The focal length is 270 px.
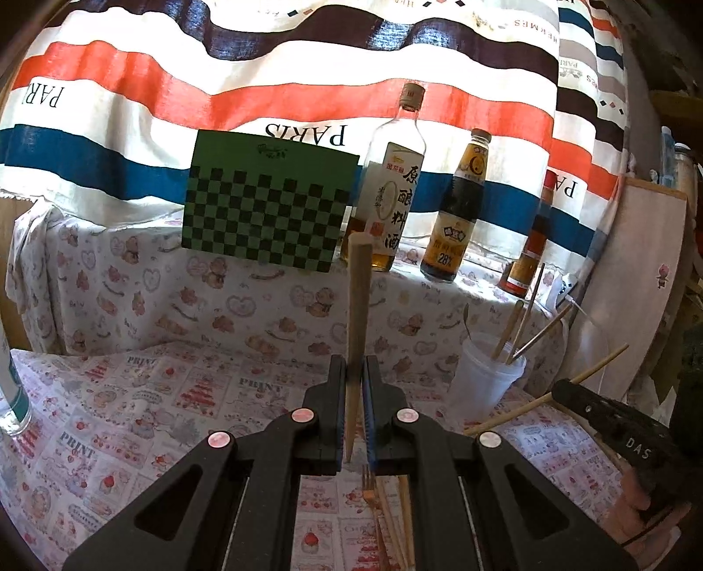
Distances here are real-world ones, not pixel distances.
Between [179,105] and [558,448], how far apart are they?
2.432 feet

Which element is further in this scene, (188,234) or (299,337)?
(299,337)

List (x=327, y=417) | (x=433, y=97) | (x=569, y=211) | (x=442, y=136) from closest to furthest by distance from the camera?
1. (x=327, y=417)
2. (x=433, y=97)
3. (x=442, y=136)
4. (x=569, y=211)

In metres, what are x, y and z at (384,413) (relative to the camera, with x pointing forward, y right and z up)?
(0.079, 0.011, -0.038)

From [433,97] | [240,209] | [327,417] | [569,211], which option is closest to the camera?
[327,417]

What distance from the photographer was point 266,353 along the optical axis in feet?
1.143

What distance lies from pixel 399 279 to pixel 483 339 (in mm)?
159

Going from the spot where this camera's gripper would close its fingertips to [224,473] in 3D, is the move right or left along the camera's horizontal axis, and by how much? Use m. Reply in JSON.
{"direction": "left", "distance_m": 0.031}

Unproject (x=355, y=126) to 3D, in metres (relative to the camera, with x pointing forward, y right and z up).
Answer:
(0.322, 0.007, 0.230)

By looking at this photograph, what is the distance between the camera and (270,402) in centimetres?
28.3

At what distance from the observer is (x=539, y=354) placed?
46.1 centimetres

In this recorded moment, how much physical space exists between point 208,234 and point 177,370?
0.170 meters

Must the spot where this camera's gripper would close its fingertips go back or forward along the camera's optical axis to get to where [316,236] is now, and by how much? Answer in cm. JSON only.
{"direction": "forward", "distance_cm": 14.8}

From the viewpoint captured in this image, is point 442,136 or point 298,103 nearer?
point 298,103

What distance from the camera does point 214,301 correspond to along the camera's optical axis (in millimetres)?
302

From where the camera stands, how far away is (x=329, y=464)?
0.062 metres

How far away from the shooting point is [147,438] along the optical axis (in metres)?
0.174

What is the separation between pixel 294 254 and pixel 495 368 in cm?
27.4

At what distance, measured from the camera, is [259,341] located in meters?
0.337

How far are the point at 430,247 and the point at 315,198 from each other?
8.26 inches

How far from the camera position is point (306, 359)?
0.361 meters

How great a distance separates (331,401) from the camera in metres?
0.084

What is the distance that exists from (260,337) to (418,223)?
0.282 m

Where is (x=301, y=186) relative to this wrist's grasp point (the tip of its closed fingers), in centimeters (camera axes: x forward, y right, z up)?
(12.2, -4.8, 14.2)

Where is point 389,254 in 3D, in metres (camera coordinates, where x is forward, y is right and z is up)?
(0.348, 0.052, 0.051)

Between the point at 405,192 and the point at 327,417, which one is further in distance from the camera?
the point at 405,192

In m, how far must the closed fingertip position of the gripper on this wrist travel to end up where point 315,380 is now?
0.232
